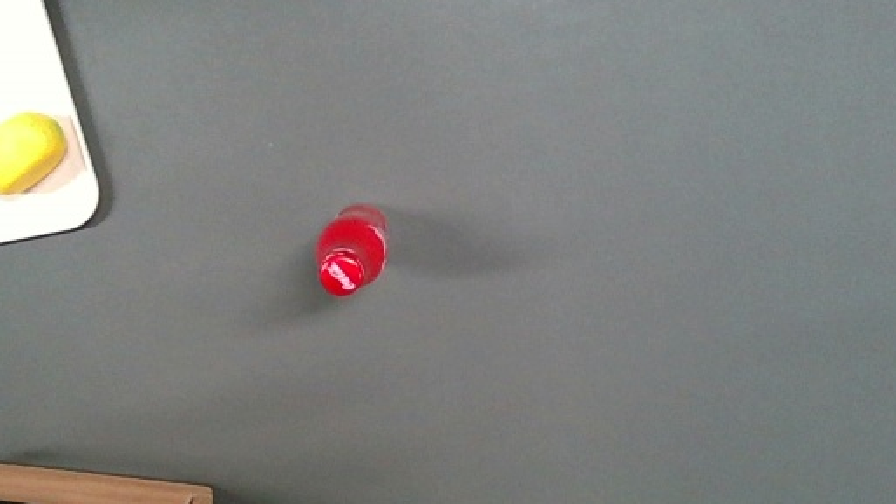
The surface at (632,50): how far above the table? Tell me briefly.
Its height is 0.0 centimeters.
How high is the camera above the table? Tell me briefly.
The camera is at 58.9 centimeters.
